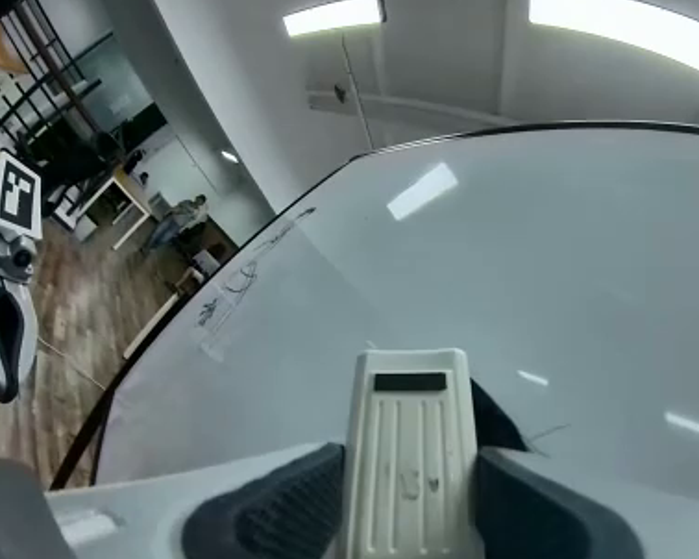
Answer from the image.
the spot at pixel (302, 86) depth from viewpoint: 3586 millimetres
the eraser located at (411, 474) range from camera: 82 millimetres
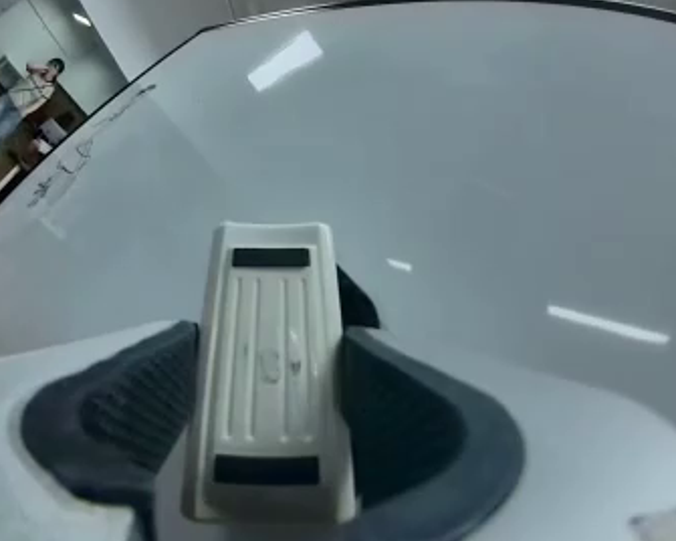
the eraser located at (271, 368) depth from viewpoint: 100 millimetres
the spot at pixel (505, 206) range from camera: 151 millimetres
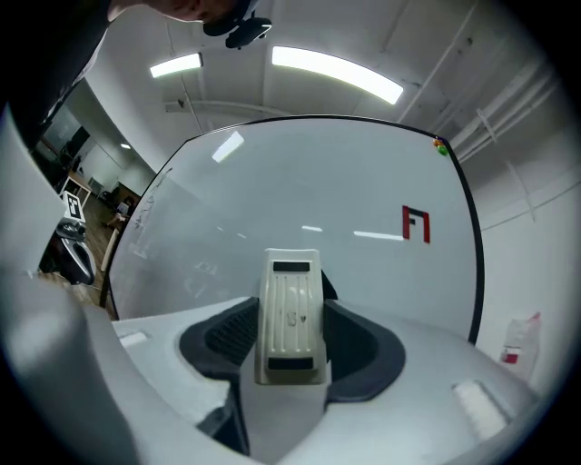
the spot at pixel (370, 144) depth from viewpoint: 266 millimetres
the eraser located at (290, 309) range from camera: 94 millimetres
